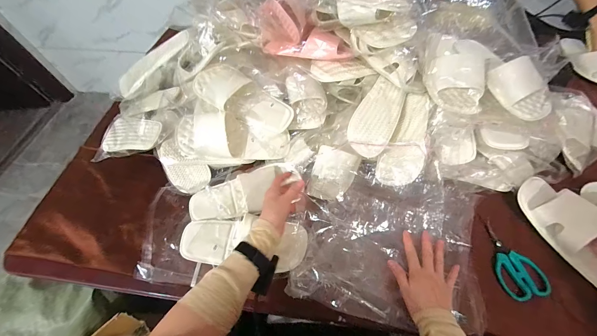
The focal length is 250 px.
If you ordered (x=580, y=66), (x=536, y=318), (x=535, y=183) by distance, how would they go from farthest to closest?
(x=580, y=66), (x=535, y=183), (x=536, y=318)

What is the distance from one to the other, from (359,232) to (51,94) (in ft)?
8.130

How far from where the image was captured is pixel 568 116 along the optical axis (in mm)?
596

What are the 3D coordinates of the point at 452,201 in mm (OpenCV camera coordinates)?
(333, 74, 550)

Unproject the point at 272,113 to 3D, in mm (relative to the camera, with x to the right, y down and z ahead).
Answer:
(-64, -133, 615)

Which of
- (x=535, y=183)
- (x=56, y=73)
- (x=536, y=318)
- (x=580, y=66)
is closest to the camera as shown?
(x=536, y=318)

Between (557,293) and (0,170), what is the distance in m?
2.873

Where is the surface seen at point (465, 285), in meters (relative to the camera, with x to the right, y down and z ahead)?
(0.316, 0.223, 0.479)

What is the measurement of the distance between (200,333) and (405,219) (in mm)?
421

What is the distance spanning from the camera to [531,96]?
1.637ft

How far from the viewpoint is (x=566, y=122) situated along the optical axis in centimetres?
59.0

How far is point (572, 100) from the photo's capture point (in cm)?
63.3

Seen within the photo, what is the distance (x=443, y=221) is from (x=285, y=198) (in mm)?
334

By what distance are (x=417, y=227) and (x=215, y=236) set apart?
0.429 meters

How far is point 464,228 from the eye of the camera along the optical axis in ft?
1.750

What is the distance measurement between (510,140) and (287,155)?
466 mm

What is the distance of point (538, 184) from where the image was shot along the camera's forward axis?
57.1cm

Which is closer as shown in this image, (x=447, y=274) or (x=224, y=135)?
(x=447, y=274)

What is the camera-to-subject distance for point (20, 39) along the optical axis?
1.713 metres

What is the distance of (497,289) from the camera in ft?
1.623

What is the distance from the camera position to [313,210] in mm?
541

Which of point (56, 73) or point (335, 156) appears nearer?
point (335, 156)

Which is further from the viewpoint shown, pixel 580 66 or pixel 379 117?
pixel 580 66
